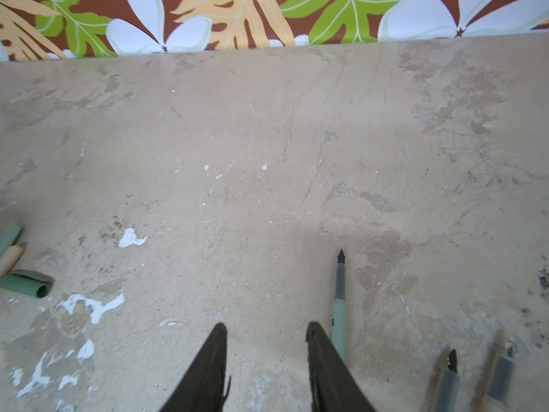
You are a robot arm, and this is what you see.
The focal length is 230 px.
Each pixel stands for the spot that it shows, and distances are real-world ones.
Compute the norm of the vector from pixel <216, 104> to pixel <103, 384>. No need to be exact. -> 31 centimetres
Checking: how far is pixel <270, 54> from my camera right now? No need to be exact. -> 37 centimetres
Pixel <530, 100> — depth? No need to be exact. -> 27 centimetres
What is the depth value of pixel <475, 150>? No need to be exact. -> 25 centimetres
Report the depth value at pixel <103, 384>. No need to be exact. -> 18 centimetres
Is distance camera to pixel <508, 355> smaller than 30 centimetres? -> Yes
